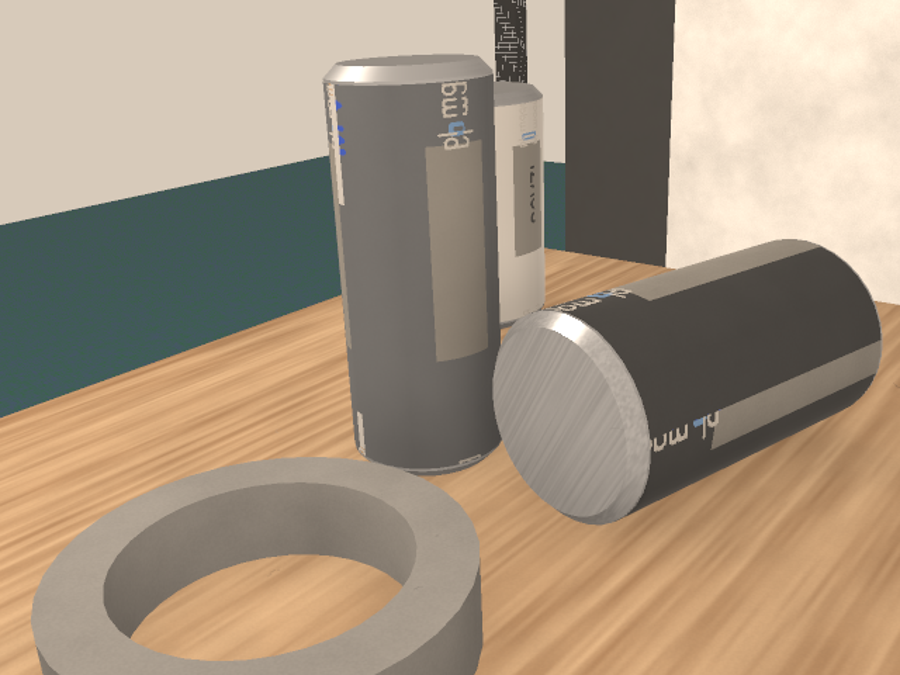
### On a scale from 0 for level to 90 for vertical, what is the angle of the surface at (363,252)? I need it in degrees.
90

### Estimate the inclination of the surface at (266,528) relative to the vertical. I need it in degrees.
0

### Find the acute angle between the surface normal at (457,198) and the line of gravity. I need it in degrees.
90

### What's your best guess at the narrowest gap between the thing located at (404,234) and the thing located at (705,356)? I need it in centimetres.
0.7

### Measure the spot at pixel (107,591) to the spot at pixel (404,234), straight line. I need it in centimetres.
12.9

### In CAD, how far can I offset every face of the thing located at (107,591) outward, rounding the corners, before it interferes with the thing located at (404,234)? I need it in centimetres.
3.1

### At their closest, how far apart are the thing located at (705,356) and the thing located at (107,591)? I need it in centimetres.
3.9

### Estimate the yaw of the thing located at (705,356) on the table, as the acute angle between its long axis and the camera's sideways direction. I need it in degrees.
36

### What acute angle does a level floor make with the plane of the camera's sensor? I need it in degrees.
70

